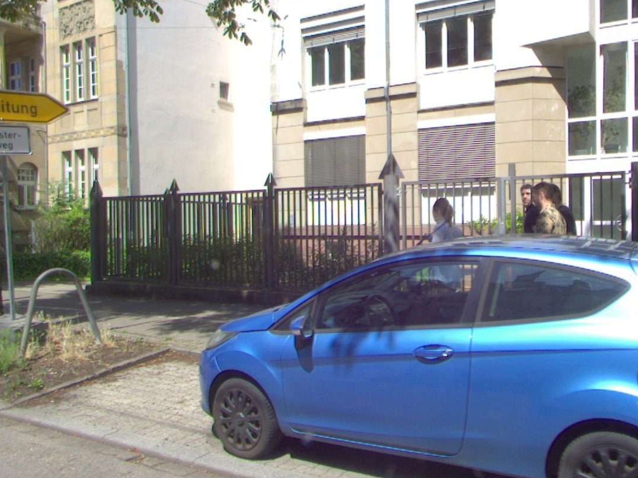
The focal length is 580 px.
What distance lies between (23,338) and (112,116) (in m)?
17.3

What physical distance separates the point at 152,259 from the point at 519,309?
10.3m

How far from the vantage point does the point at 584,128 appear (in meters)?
14.4

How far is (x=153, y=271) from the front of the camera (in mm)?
13224

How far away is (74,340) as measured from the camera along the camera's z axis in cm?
769

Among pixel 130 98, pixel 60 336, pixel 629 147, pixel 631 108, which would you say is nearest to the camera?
pixel 60 336

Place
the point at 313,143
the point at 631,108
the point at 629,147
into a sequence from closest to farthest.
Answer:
the point at 631,108 < the point at 629,147 < the point at 313,143

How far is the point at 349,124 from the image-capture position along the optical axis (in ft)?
53.8

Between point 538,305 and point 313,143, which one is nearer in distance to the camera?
point 538,305

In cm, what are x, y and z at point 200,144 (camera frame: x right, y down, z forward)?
(-492, -389, 2560)

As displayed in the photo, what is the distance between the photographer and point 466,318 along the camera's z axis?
15.4 feet

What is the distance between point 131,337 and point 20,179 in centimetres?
1916

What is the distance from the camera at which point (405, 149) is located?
605 inches

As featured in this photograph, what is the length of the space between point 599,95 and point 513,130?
83.0 inches

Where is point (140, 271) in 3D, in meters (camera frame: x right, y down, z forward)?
(-3.63, 0.64, 12.69)

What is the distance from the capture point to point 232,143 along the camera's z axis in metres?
27.1

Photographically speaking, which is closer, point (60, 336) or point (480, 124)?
point (60, 336)

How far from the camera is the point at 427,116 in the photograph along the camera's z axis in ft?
49.0

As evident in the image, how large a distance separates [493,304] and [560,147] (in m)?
11.6

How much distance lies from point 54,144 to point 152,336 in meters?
19.3

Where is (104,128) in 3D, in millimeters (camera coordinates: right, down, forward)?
(-7935, -3997, 23006)

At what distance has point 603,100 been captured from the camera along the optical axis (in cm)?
1304

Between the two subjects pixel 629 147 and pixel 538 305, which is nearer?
pixel 538 305
